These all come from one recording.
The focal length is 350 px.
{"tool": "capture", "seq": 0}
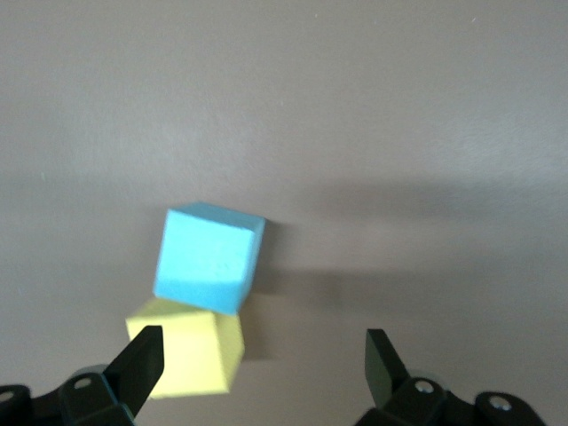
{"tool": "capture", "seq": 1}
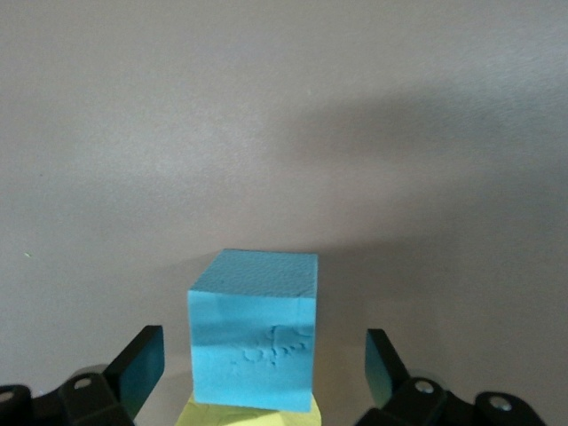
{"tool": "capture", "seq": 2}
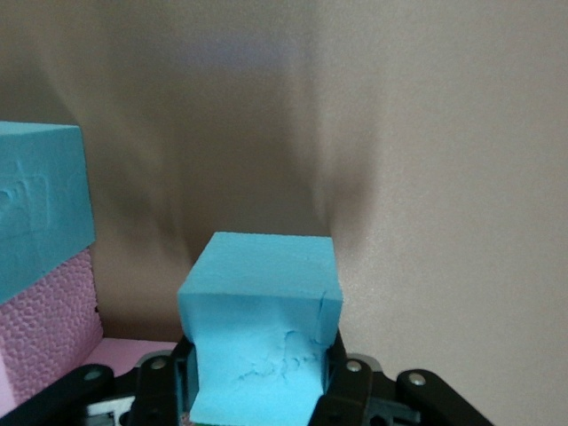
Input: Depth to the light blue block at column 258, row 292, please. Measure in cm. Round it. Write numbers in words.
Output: Twelve centimetres
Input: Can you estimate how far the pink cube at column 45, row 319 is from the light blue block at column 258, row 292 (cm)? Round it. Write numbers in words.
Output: Ten centimetres
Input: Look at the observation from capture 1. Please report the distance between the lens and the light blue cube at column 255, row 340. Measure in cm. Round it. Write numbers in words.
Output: Sixteen centimetres
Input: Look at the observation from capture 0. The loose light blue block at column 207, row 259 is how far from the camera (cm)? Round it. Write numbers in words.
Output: Twenty-three centimetres
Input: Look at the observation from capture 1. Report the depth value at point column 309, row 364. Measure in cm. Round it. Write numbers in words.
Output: Sixteen centimetres
